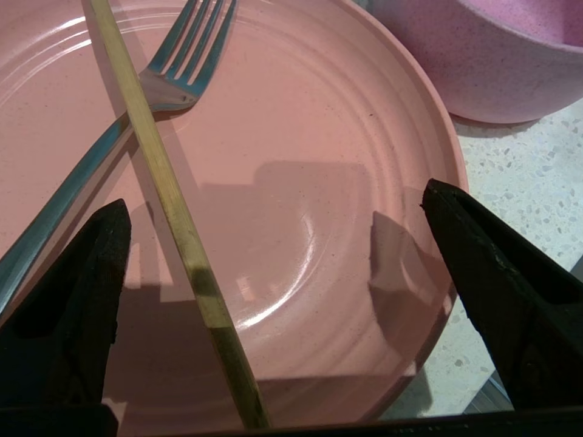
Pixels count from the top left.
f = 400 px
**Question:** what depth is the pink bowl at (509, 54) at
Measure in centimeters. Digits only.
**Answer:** 14.0

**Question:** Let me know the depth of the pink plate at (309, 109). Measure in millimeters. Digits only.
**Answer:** 166

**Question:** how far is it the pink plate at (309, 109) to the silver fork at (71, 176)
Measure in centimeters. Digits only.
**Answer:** 9.5

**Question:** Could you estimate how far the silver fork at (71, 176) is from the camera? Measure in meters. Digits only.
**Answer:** 0.125

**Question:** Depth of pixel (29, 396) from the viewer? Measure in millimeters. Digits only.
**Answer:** 63

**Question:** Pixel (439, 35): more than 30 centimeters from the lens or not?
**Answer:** no

